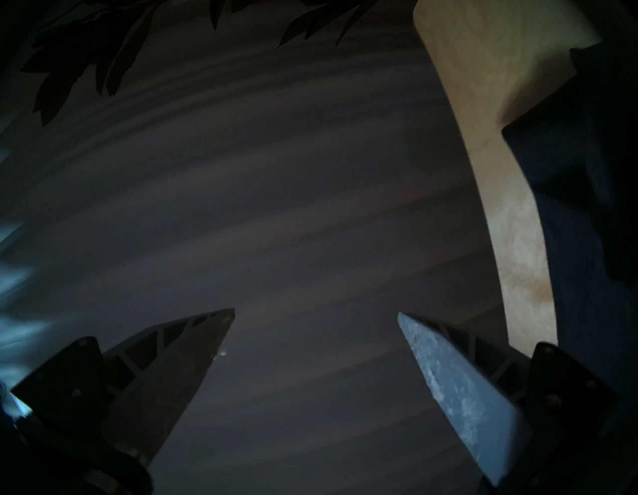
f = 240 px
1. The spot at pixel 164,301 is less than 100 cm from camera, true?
yes
